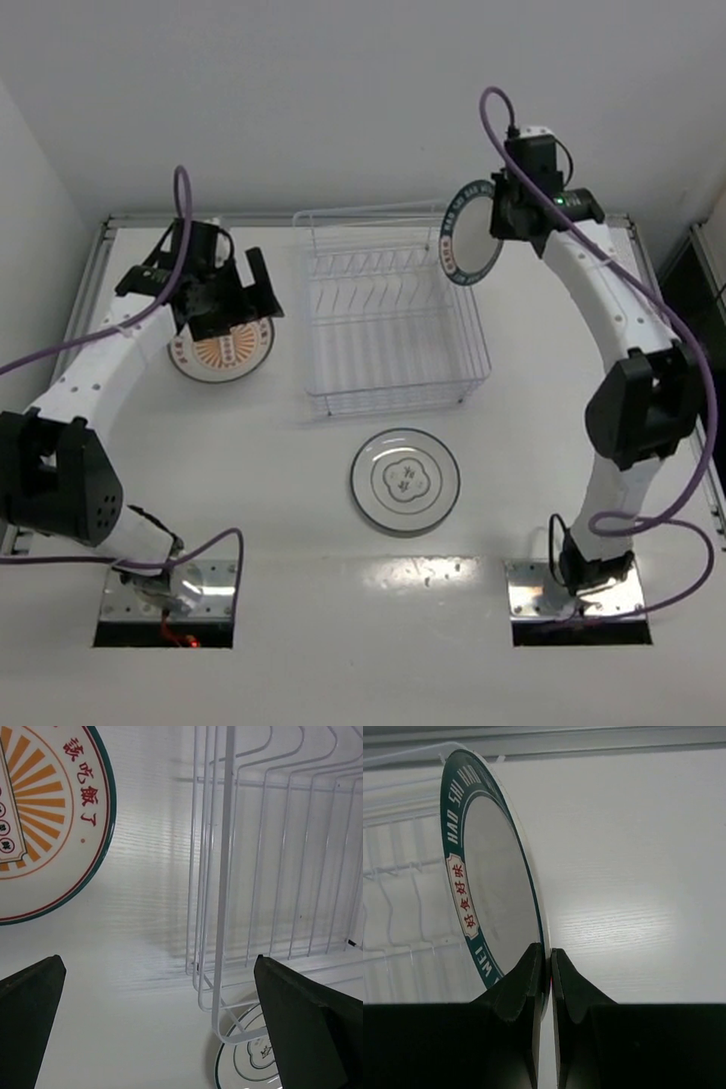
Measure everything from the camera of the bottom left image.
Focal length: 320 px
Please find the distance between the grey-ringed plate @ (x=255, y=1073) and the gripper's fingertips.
0.376 m
